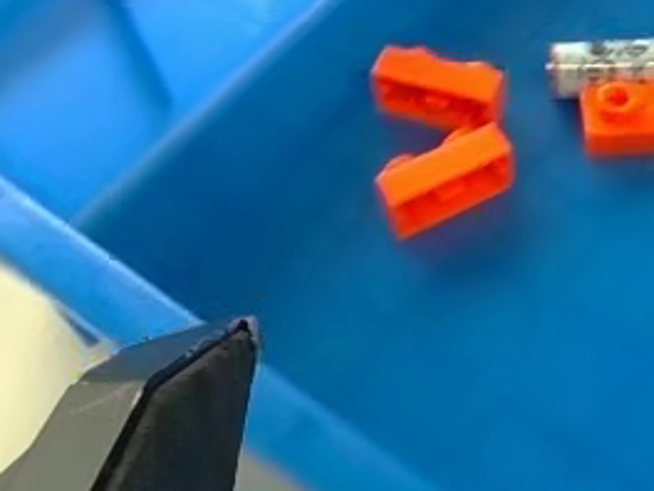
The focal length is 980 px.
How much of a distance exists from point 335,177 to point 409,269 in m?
0.031

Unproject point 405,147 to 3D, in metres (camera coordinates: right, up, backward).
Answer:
(0.019, 0.023, -0.234)

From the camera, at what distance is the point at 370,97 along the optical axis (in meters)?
0.243

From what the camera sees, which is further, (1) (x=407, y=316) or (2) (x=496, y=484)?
(1) (x=407, y=316)

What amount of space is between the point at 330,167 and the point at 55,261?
8.6 cm

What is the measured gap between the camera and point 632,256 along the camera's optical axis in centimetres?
20.8

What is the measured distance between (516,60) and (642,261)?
0.213ft

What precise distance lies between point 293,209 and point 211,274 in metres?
0.024

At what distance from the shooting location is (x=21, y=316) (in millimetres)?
229

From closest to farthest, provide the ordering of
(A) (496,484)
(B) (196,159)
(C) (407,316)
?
1. (A) (496,484)
2. (C) (407,316)
3. (B) (196,159)

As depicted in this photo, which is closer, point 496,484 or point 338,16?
point 496,484

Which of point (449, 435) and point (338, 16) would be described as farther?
point (338, 16)

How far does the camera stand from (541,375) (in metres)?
0.197

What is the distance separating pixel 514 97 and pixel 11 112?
11.1cm

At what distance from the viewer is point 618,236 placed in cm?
21.2

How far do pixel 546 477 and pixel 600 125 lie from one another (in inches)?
3.28

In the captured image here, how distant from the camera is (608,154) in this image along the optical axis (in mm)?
224

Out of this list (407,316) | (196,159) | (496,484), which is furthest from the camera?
(196,159)

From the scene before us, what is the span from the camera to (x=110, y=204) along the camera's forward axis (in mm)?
236

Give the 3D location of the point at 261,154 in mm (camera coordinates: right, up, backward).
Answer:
(-15, 21, -238)

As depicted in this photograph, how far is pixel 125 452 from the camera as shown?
0.073 m

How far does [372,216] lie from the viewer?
22.5 centimetres

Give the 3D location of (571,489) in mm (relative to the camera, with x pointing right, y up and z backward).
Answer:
(47, -47, -183)
